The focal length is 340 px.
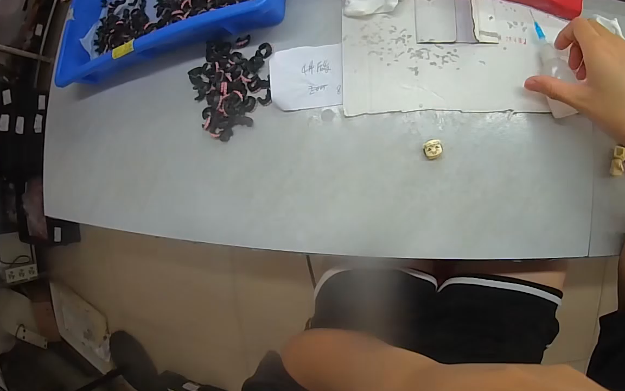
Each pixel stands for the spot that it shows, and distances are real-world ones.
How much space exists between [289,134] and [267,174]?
0.04 metres

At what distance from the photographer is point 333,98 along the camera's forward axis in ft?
0.97

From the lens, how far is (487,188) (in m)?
0.26

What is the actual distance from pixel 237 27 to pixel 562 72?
31.1 centimetres

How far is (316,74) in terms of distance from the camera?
0.975 ft

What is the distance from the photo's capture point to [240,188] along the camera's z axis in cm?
33.2

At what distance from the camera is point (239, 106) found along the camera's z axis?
0.32 metres

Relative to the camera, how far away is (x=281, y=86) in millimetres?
299

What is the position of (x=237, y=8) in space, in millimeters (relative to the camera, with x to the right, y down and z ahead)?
(-73, -163, 259)

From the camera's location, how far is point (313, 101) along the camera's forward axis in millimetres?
301

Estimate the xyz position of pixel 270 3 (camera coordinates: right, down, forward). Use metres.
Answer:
(-0.042, -0.163, 0.253)

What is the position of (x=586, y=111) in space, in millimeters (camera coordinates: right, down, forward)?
(190, -60, 172)

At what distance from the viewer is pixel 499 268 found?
395 millimetres

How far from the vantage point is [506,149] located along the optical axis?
0.25m
